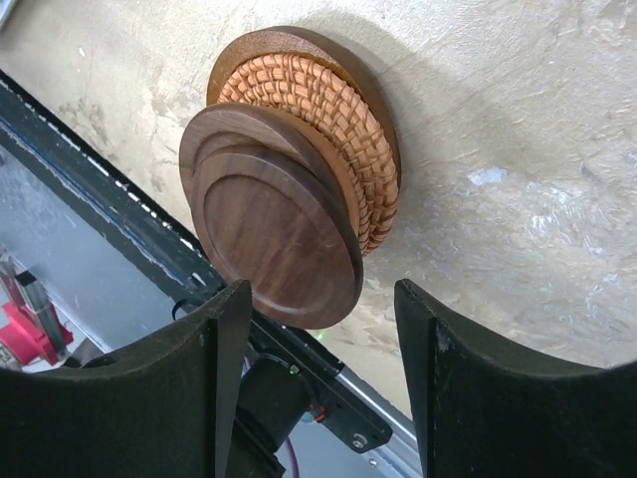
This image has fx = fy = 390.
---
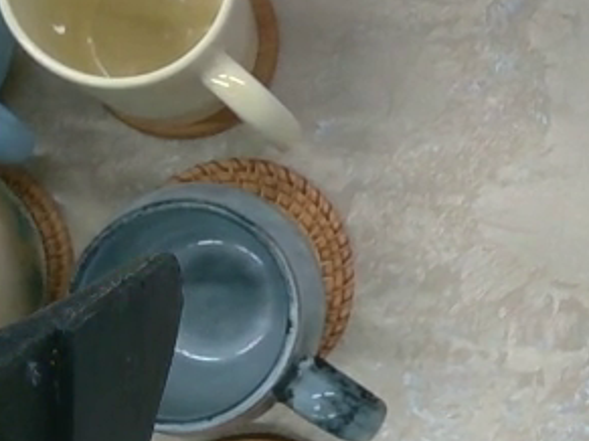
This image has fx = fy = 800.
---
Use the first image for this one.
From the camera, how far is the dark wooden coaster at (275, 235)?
about 162 mm

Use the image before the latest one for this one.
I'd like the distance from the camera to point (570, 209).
about 158 mm

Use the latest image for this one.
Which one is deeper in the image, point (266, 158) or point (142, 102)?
point (266, 158)

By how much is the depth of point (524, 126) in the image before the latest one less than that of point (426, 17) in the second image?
226 mm

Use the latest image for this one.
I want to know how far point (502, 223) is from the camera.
about 373 mm

